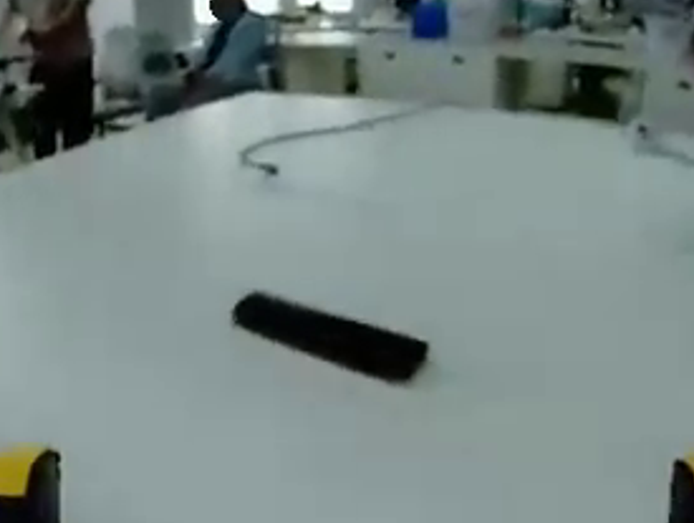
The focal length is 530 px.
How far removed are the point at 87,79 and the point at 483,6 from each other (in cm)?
241.7

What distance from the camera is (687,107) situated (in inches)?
80.23

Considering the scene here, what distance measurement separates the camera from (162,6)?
3603 millimetres

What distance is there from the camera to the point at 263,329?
1.260 feet

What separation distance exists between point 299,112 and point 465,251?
0.686m

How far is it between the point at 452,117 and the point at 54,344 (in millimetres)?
838

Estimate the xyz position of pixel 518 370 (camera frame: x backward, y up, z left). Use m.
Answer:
(-0.337, -0.074, -0.113)

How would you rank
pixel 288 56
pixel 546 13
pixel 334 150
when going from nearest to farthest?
pixel 334 150 < pixel 288 56 < pixel 546 13

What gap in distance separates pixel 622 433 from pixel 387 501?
0.143 metres

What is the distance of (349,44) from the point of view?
9.218ft

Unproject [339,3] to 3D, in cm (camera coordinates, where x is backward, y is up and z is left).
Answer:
(-516.8, 270.2, 8.8)

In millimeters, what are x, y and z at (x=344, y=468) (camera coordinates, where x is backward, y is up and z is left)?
(-273, -112, 2)

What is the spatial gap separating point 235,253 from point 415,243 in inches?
6.75

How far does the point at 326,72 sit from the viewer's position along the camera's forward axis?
10.804ft

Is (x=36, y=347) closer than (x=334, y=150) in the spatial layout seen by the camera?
Yes

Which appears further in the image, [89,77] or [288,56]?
[288,56]

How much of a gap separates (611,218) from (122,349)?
0.506 m

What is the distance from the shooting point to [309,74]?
334.6 cm

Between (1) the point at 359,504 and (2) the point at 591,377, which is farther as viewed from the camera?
(2) the point at 591,377

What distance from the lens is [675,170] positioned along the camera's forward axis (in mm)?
690

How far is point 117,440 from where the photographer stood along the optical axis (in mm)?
286

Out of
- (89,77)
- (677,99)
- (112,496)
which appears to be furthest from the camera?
(89,77)

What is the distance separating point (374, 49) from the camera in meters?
2.730
